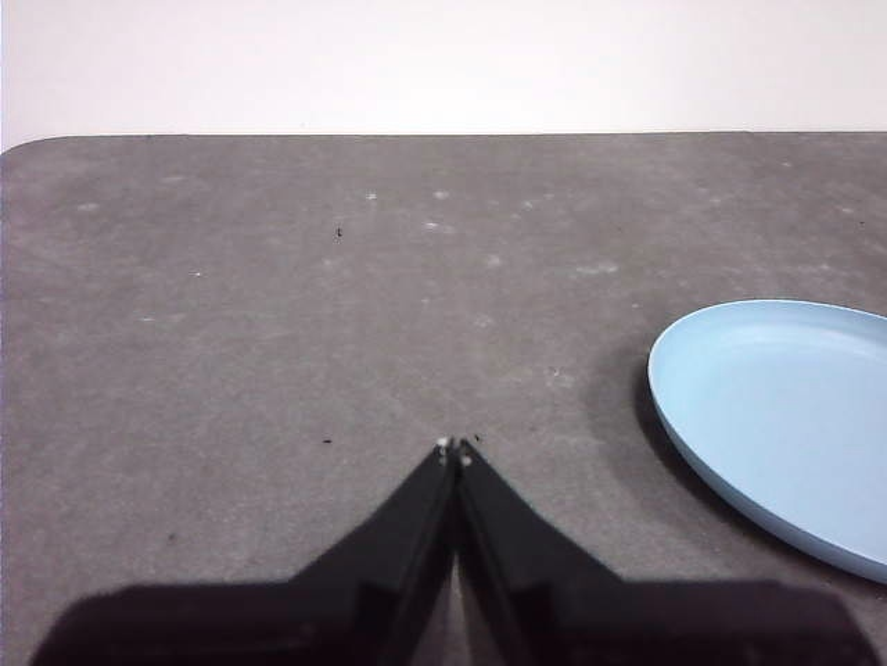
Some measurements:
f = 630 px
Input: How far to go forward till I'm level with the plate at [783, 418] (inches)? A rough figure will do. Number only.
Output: 7
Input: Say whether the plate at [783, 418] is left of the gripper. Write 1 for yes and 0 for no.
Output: 0
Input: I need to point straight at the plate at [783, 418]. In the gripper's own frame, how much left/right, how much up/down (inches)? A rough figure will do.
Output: 7 to the right, 3 down
